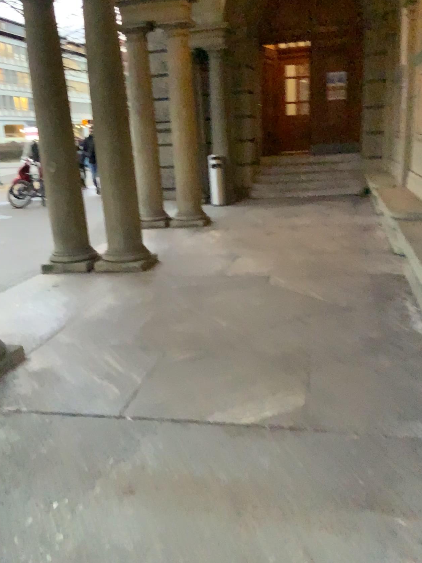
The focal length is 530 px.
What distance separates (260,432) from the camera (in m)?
2.62

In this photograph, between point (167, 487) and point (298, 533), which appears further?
point (167, 487)

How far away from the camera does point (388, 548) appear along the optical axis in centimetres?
188

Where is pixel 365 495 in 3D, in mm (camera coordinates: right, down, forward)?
(627, 868, 2140)

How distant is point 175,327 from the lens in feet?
13.4

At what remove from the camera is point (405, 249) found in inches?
160

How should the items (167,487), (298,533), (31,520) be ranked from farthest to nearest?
(167,487) > (31,520) > (298,533)

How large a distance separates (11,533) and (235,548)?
87cm

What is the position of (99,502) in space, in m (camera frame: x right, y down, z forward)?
(-0.46, 0.92, 2.20)

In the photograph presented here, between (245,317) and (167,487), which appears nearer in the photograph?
(167,487)

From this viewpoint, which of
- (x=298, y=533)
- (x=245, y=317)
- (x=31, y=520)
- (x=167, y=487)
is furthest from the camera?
(x=245, y=317)

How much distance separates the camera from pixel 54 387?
322 centimetres

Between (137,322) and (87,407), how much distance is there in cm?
133

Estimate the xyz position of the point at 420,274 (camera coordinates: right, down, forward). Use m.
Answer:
(1.39, -0.04, 3.53)

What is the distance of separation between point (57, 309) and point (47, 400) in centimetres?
170

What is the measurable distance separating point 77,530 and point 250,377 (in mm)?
1420

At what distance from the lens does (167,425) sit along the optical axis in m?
2.74

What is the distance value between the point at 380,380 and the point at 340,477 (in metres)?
0.93

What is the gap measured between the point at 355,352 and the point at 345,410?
0.73 m

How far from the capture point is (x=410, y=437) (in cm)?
249

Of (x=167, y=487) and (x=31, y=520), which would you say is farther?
(x=167, y=487)

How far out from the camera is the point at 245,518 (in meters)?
2.07

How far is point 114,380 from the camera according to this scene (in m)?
3.27
